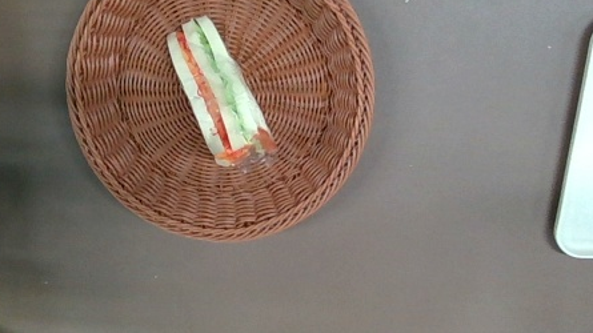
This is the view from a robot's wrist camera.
**Question:** teleop here, will the sandwich fit between the pads at 4 centimeters open? (Y/N)
**Answer:** N.

**Question:** Which of the sandwich or the basket is the shorter distance from the camera?
**Answer:** The sandwich.

